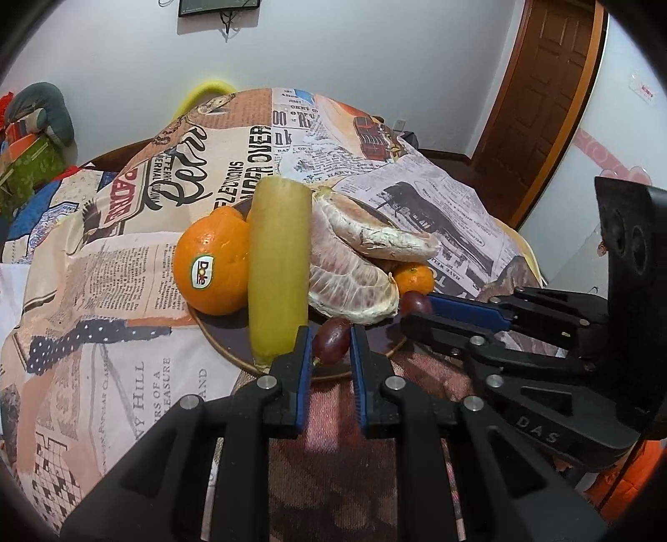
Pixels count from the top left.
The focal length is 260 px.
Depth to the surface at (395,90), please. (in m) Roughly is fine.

1.4

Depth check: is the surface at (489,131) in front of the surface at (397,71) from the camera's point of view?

No

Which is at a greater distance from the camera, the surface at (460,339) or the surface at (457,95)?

surface at (457,95)

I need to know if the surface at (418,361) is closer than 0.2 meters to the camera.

Yes

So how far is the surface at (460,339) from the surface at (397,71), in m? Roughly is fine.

1.7

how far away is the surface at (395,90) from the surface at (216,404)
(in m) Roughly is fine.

1.8

